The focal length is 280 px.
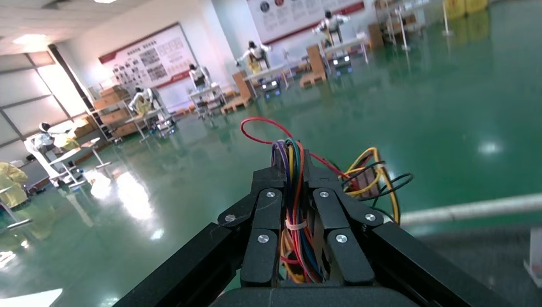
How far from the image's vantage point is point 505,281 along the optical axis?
50.4cm

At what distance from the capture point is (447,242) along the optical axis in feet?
2.108

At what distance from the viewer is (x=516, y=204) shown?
1.855 feet

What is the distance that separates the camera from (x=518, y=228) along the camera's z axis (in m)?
0.596

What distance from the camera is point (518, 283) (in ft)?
1.621

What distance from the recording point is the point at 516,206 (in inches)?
22.22

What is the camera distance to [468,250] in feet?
1.964
